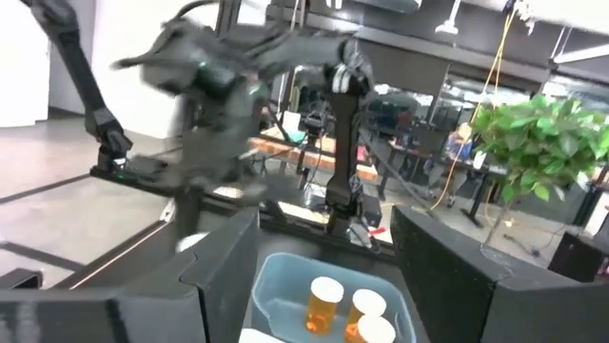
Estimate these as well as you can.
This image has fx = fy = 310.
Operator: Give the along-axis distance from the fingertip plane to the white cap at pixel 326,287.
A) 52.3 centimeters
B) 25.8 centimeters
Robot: B) 25.8 centimeters
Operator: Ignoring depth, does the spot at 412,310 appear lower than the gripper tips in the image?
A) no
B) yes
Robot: B) yes
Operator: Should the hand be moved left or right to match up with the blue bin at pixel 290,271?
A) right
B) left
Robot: B) left
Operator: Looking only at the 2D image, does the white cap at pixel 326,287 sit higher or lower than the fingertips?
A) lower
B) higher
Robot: A) lower
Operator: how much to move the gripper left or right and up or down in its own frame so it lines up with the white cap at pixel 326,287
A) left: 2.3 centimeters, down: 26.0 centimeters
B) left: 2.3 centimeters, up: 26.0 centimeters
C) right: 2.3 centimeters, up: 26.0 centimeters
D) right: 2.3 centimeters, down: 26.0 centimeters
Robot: D) right: 2.3 centimeters, down: 26.0 centimeters
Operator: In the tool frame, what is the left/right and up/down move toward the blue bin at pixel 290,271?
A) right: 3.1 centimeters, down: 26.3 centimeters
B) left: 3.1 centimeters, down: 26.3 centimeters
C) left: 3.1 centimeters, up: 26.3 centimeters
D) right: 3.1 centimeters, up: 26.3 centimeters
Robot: B) left: 3.1 centimeters, down: 26.3 centimeters
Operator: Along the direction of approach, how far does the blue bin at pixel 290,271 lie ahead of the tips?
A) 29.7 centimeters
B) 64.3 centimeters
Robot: A) 29.7 centimeters
